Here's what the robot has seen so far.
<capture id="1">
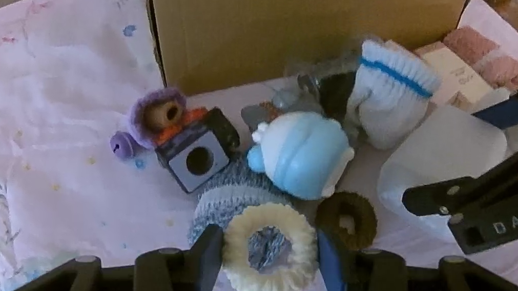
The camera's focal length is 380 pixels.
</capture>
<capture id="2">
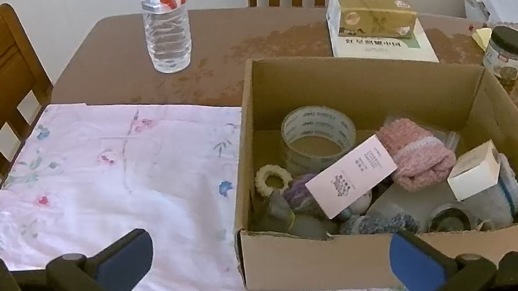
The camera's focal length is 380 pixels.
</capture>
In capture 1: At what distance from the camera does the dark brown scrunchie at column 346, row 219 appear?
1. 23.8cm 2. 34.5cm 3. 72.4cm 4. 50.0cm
1.
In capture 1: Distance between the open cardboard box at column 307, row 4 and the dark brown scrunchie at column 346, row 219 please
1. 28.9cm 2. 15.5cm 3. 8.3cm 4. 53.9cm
2.
